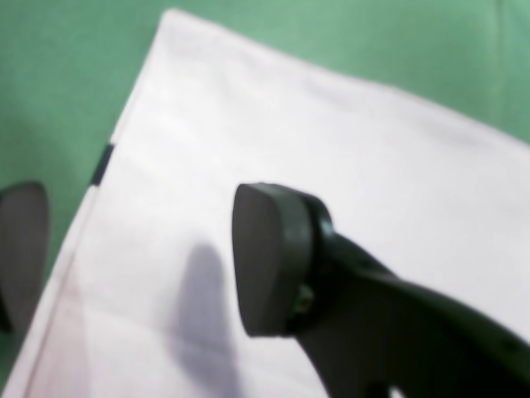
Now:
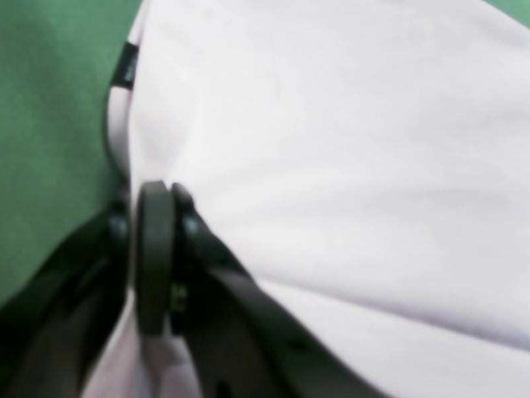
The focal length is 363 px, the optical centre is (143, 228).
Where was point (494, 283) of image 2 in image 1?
hidden
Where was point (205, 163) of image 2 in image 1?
[162, 258]
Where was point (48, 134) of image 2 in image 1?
hidden
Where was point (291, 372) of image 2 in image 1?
on the gripper
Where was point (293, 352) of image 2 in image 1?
on the gripper
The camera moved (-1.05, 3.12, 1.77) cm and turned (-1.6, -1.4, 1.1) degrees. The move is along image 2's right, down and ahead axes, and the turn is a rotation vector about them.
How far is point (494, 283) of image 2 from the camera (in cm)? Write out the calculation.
Match in image 1: hidden, so can't triangulate
Depth by eye ≈ 11.7 cm
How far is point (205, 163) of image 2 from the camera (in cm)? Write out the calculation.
Match in image 1: (162, 258)
Lens distortion: small
Without the rotation = (162, 258) rotated by (1.6, 1.4, -1.1) degrees = (171, 247)
Parallax in y = 247 - 163 = 84 px
Pixels from centre = 247 - 228 = 19 px
Depth = (focal length * move down - pixels from centre * move ahead) / parallax = (363 * 3.12 - 19 * 1.77) / 84 = (1132.56 - 33.63) / 84 = 1098.93 / 84 = 13.1 cm
